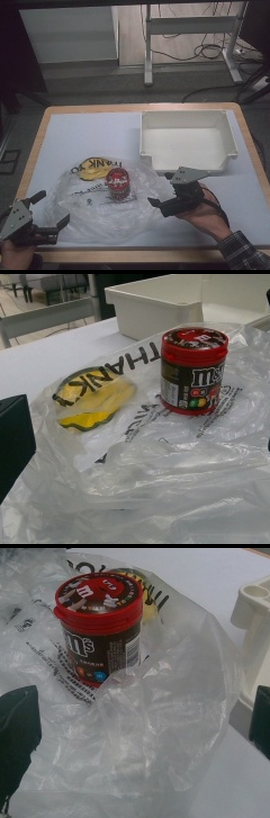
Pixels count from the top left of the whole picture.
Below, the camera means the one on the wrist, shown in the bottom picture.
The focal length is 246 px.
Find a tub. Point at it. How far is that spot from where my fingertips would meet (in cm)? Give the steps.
Where the fingertips would meet: pixel (142, 696), depth ~ 11.2 cm
Tub: pixel (103, 629), depth ~ 16.6 cm
Forward = object depth - fingertip depth = 16.6 - 11.2 = 5.4 cm
Right of the fingertips ~ -2.3 cm
Down from the fingertips ~ -4.3 cm
Distance = sqrt(forward**2 + right**2 + down**2) = sqrt(5.4**2 + (-2.3)**2 + (-4.3)**2) = 7.3 cm
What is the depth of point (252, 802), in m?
0.15
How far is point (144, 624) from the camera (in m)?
0.26
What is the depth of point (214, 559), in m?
0.38
